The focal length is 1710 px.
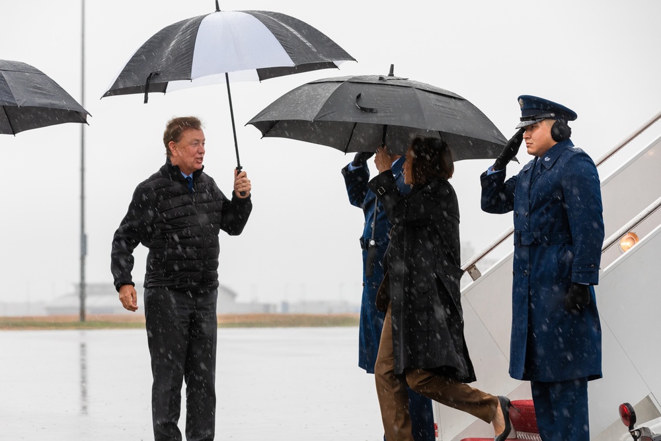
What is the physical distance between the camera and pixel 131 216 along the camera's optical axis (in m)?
10.0

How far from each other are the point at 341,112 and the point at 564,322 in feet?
5.14

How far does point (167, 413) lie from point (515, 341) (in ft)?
7.42

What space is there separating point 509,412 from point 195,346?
6.12 ft

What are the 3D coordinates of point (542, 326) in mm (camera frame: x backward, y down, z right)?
(-8283, 513, 1028)

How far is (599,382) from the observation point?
8.70 metres

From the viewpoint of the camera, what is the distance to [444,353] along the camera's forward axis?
865 cm

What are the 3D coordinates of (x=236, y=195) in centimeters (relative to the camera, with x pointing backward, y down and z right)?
(-1025, -15, -56)

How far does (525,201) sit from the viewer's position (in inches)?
340

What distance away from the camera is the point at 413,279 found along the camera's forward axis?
887cm

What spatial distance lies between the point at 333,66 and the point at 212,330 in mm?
1760

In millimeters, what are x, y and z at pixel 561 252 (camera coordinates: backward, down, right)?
(-8225, 156, 1113)

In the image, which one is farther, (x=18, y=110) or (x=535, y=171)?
(x=18, y=110)

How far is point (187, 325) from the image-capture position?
9.85 m

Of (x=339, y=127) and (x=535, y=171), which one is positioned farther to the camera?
(x=339, y=127)

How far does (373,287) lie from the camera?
32.8ft

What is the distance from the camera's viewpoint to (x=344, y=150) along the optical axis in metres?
10.2

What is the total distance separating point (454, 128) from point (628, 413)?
1.67 m

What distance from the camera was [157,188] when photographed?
1003 cm

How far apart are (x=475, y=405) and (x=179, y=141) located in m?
2.53

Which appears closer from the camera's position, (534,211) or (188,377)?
(534,211)
